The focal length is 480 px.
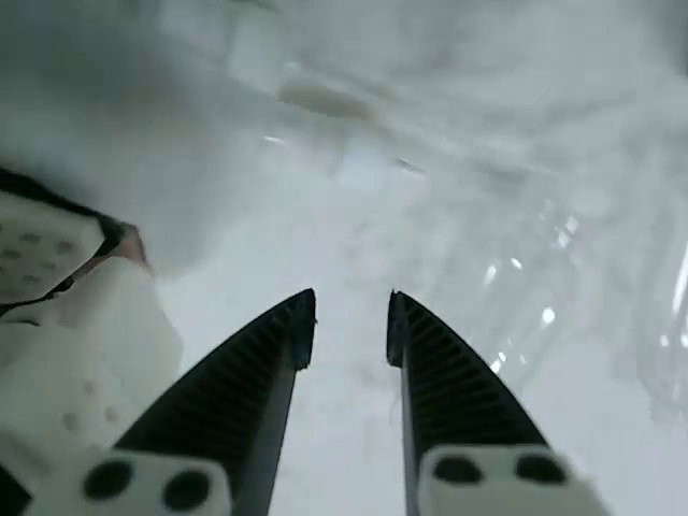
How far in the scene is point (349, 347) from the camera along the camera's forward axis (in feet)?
0.701

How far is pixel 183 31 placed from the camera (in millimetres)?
159

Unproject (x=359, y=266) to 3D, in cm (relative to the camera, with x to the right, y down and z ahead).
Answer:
(0.3, 0.3, 20.5)

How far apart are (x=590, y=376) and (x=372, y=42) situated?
18.7cm

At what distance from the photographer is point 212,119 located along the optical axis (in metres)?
0.173

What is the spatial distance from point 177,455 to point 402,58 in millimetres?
145

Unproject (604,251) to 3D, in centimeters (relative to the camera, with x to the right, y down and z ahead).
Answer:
(11.1, -0.3, 21.4)

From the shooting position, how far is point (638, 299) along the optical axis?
0.744 ft

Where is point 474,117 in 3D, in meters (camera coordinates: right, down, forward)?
(0.046, -0.054, 0.185)

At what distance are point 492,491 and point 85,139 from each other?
0.550 feet

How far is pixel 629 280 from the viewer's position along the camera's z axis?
22.2 cm

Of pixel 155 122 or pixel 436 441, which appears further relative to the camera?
pixel 155 122

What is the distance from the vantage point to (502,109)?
0.184 meters

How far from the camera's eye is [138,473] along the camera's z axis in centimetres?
7.2

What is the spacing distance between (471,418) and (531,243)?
0.438 feet

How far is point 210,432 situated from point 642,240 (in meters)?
0.204

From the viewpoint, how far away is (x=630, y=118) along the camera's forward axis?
0.633 ft

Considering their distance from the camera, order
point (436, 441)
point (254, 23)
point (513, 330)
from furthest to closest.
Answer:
point (513, 330), point (254, 23), point (436, 441)

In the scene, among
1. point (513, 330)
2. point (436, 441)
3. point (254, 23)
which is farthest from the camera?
point (513, 330)

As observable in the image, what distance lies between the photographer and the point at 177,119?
0.171 m

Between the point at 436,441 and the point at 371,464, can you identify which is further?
the point at 371,464

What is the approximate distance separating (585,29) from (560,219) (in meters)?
0.073

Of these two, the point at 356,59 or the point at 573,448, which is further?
the point at 573,448
